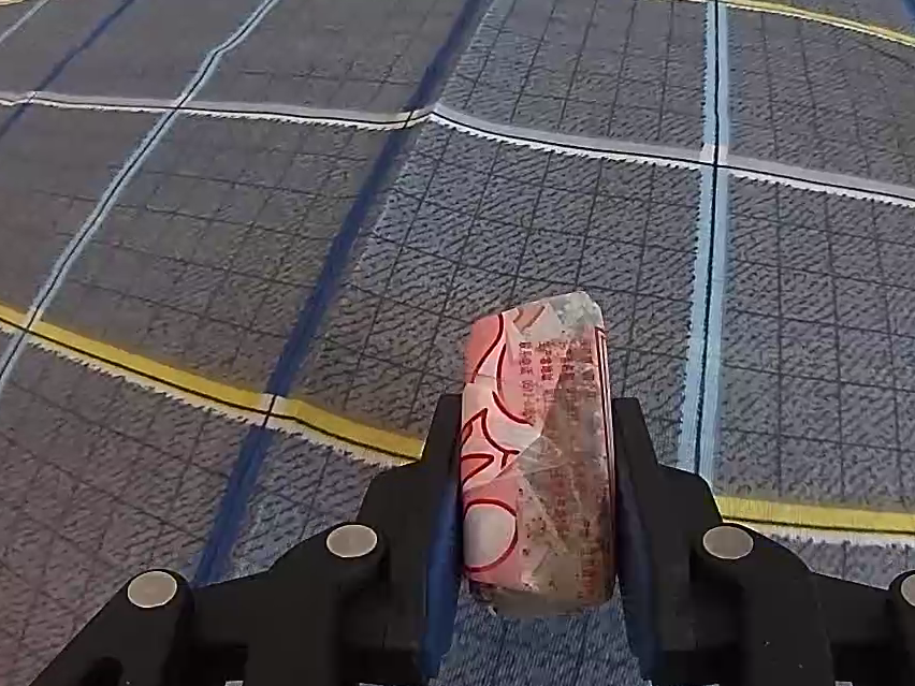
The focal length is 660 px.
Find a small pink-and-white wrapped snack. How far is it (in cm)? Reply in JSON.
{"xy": [538, 441], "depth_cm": 10.4}
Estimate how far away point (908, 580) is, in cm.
6.7
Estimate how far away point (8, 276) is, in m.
0.184
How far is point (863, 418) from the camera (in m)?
0.147
